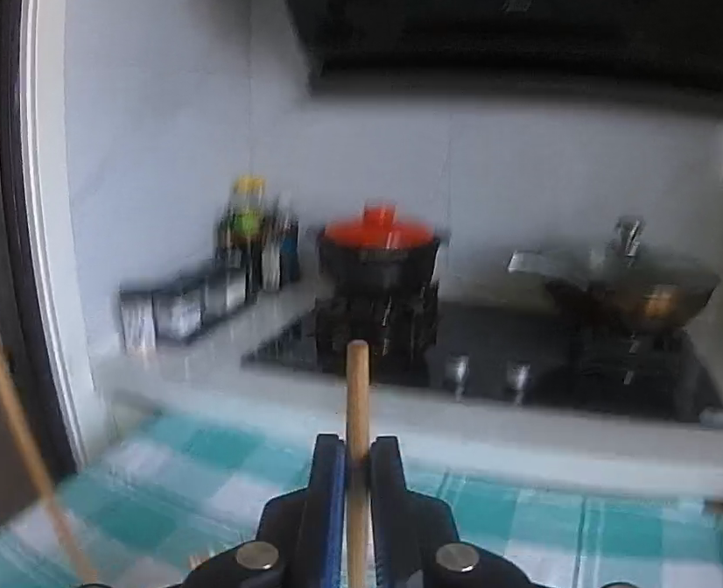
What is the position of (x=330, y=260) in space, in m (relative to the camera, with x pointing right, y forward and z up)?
(-0.053, 0.925, 0.057)

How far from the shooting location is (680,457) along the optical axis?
1.835 ft

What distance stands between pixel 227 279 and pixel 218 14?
0.598 m

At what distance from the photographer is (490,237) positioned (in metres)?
1.145

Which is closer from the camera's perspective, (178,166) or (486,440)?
(486,440)

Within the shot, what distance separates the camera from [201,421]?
0.765m

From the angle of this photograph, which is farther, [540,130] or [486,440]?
[540,130]

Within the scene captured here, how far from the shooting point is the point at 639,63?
2.726ft

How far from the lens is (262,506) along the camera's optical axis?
0.592 m

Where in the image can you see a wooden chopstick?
[12, 402]

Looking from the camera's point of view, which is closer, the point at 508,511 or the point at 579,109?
the point at 508,511

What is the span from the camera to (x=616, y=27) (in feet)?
2.633

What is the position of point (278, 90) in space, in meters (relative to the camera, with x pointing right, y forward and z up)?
(-0.196, 1.212, 0.486)

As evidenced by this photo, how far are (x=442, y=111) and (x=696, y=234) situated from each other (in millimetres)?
611

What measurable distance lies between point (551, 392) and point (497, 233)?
0.481 meters

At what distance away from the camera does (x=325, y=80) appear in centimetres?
108.3

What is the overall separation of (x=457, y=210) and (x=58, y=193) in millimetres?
802

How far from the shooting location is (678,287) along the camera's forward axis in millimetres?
689
